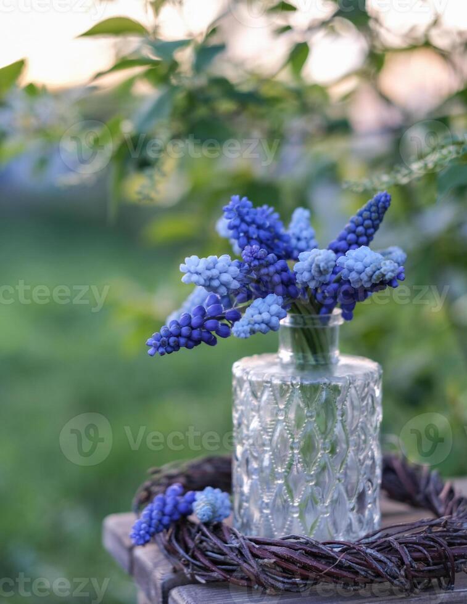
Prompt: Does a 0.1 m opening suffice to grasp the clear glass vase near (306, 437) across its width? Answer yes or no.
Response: Yes.

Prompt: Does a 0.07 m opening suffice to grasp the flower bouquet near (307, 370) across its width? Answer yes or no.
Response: No.

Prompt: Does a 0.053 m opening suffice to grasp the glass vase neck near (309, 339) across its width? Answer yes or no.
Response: Yes.

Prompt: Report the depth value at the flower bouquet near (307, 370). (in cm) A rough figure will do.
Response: About 62 cm from the camera.

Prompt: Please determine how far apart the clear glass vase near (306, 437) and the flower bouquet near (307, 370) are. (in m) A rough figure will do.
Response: 0.04 m or so.

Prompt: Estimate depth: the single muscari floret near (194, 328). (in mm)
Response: Looks like 551 mm.

